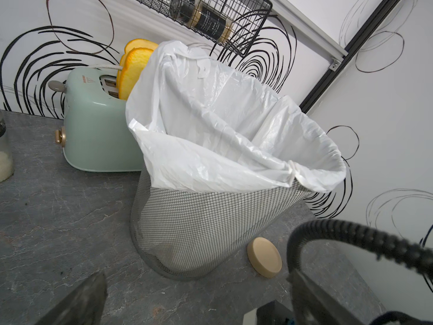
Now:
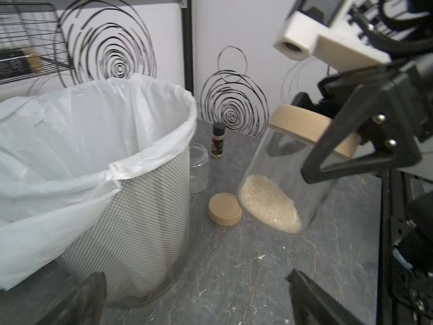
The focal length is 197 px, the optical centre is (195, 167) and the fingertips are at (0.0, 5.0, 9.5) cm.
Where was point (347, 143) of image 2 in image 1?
out of view
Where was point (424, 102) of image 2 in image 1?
out of view
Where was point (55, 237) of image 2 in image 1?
[218, 180]
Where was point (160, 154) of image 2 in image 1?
[325, 183]
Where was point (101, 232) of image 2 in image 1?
[216, 200]
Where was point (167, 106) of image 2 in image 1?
[300, 140]
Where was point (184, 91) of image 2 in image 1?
[332, 142]
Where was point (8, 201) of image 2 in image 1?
[204, 127]
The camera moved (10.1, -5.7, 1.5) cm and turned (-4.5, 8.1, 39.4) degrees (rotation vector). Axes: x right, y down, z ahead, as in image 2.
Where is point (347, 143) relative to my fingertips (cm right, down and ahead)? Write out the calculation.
In image 1: out of view, so can't triangulate
Depth by eye ≈ 17.3 cm
Right of the camera = (x - centre x) × depth / focal length = (347 - 195) × 17.3 / 197 = 13.3 cm
Down from the camera = (y - centre y) × depth / focal length = (143 - 167) × 17.3 / 197 = -2.1 cm
Offset = (right, down, depth) - fingertips = (13.3, -2.1, 17.3) - (0.0, 5.0, 9.5) = (13.3, -7.1, 7.8) cm
Between the fingers? no
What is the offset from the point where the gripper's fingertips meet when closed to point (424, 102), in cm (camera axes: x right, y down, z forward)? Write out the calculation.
In image 1: out of view, so can't triangulate
Depth by eye ≈ 14.8 cm
Right of the camera ≈ 17.2 cm
Down from the camera ≈ -4.6 cm
Offset = (right, down, depth) - fingertips = (17.2, -4.6, 14.8) - (0.0, 5.0, 9.5) = (17.2, -9.6, 5.3) cm
Between the fingers? no
